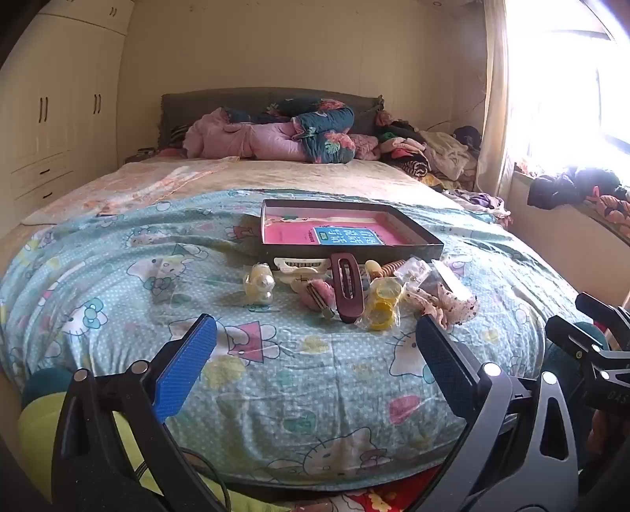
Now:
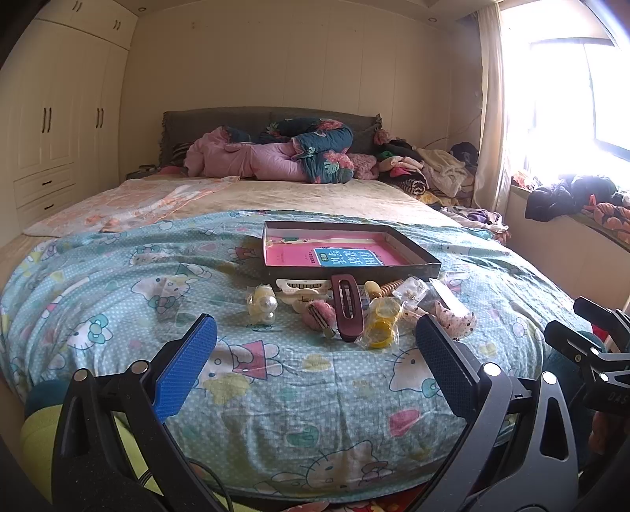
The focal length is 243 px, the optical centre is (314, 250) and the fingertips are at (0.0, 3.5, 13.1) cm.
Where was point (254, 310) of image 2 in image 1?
[250, 289]
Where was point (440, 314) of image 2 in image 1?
[442, 296]
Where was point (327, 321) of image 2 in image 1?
[326, 302]
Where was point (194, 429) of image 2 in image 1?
[188, 414]
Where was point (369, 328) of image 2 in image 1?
[369, 309]
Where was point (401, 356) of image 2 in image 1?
[402, 339]
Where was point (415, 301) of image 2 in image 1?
[417, 283]
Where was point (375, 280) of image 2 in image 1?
[376, 259]
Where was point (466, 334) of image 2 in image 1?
[469, 318]
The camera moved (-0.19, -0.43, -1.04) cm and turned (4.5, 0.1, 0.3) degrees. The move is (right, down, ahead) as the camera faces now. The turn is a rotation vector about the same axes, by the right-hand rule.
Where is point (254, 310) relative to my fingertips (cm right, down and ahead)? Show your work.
In image 1: (250, 289)
Lens distortion: small
Corrected for the turn = (250, 289) rotated by (-4.5, -0.1, -0.3) degrees = (249, 309)
Parallax in x = 249 - 254 = -5 px, too small to triangulate
Depth by eye ≈ 26.5 cm
Right of the camera ≈ -6.9 cm
Down from the camera ≈ 6.8 cm
Offset = (right, down, depth) - fingertips = (-6.9, 6.8, 26.5) - (0.0, 3.5, 13.1) = (-6.9, 3.3, 13.4) cm
Between the fingers? no
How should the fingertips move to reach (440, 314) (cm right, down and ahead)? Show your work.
In image 1: (442, 296)
Lens distortion: too large to triangulate
Depth by eye ≈ 28.7 cm
Right of the camera ≈ 16.8 cm
Down from the camera ≈ 8.5 cm
Offset = (right, down, depth) - fingertips = (16.8, 8.5, 28.7) - (0.0, 3.5, 13.1) = (16.8, 5.0, 15.6) cm
Between the fingers? no
